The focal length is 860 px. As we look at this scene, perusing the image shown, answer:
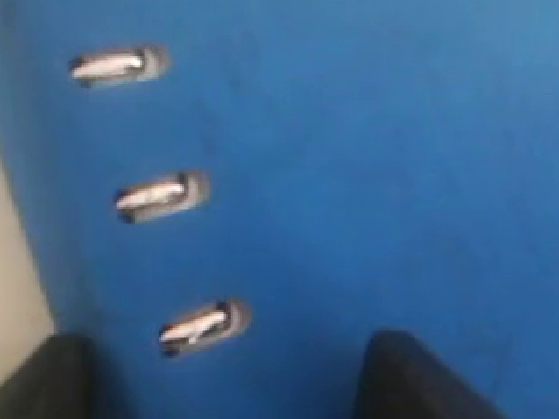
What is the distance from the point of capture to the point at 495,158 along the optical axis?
15.2 centimetres

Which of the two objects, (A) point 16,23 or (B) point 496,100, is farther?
(B) point 496,100

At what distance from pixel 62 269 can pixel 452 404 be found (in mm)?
55

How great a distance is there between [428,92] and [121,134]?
0.056m

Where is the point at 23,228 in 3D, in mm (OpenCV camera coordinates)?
(-38, 3, 126)

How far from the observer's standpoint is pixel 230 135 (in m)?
0.126

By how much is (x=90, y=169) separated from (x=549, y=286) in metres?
0.084

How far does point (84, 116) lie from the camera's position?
4.55 inches

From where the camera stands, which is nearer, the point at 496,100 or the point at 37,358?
the point at 37,358

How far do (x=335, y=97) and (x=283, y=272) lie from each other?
30mm

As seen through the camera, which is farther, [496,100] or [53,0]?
[496,100]

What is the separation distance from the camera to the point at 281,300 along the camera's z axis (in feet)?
0.410

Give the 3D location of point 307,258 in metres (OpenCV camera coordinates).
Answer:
(0.004, 0.007, 0.129)

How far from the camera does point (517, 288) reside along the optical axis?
0.491 feet

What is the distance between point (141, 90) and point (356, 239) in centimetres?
4.0

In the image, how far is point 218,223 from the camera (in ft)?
0.400

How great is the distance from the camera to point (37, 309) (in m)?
0.125

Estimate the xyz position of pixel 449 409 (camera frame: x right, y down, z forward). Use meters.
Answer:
(0.019, 0.022, 0.098)

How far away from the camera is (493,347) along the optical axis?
0.473ft

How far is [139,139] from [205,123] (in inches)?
0.42

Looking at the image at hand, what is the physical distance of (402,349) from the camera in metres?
0.117
